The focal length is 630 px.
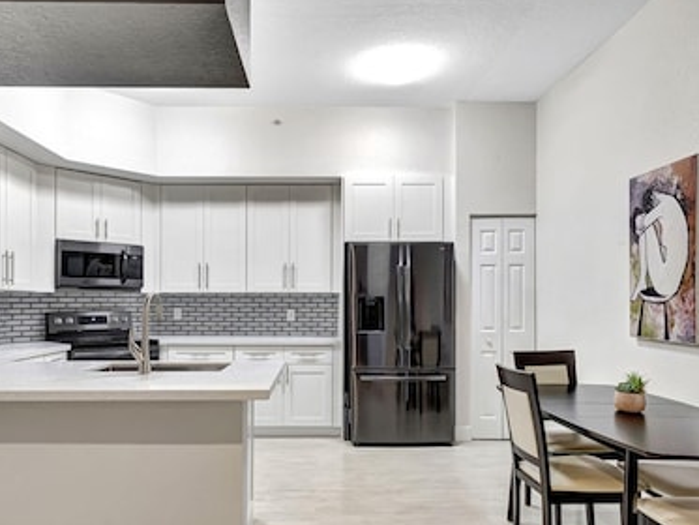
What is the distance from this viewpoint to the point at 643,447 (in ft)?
6.70

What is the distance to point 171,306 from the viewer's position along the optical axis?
5807 mm

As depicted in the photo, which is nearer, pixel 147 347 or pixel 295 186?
pixel 147 347

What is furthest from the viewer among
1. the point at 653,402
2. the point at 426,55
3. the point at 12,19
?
the point at 426,55

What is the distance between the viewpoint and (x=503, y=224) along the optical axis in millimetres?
5388

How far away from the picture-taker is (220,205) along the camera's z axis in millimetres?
5664

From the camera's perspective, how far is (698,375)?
310 centimetres

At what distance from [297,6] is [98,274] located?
8.65ft

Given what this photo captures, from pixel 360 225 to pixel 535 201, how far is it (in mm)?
1448

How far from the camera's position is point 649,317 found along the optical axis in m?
3.49

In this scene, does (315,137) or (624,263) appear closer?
(624,263)

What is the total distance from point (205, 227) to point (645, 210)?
11.7ft

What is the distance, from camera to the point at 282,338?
18.2 feet

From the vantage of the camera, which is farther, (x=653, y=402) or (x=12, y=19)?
(x=653, y=402)

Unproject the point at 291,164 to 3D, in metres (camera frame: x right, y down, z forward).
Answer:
(-0.51, -0.83, 5.47)

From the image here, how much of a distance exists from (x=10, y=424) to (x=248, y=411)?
947 millimetres

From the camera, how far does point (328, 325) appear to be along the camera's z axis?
232 inches

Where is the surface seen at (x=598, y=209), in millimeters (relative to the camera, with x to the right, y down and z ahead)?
(1607, -333, 4235)

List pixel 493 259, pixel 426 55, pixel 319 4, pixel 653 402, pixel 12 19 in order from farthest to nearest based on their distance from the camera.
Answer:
pixel 493 259, pixel 426 55, pixel 319 4, pixel 653 402, pixel 12 19

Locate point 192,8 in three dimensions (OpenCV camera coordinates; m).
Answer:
(-0.55, -0.87, 2.24)

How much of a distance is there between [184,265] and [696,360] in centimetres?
400

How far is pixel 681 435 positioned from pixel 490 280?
315 centimetres

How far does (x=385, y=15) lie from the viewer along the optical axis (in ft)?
12.5
